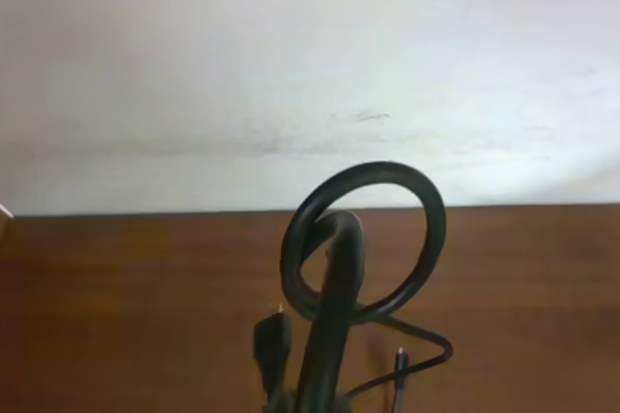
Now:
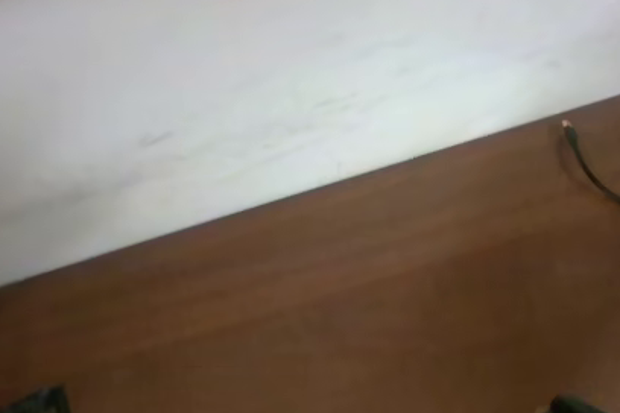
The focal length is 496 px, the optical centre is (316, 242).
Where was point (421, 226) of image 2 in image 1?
[573, 269]
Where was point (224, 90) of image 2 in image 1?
[458, 89]
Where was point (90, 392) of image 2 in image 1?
[220, 337]
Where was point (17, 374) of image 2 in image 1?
[148, 300]
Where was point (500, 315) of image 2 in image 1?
out of view
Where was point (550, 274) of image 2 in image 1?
out of view
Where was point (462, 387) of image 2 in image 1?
out of view
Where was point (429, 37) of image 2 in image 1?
out of view
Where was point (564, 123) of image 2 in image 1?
out of view
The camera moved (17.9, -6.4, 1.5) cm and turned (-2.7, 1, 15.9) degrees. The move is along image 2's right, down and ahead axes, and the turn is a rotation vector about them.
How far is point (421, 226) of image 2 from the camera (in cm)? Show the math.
Match in image 1: (573, 269)
Lens distortion: small
With the camera's turn undone = (573, 269) rotated by (2.7, -1, -15.9) degrees = (557, 176)
Parallax in x = 557 - 421 = 136 px
Pixels from centre = 557 - 316 = 241 px
Depth = (focal length * move right - pixels from centre * move ahead) / parallax = (496 * 17.9 - 241 * 1.5) / 136 = (8878.4 - 361.5) / 136 = 8516.9 / 136 = 62.6 cm
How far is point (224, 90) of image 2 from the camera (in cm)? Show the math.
Match in image 1: (458, 89)
Lens distortion: small
With the camera's turn undone = (458, 89) rotated by (2.7, -1, -15.9) degrees = (400, 31)
Parallax in x = 400 - 224 = 176 px
Pixels from centre = 400 - 316 = 84 px
Depth = (focal length * move right - pixels from centre * move ahead) / parallax = (496 * 17.9 - 84 * 1.5) / 176 = (8878.4 - 126) / 176 = 8752.4 / 176 = 49.7 cm
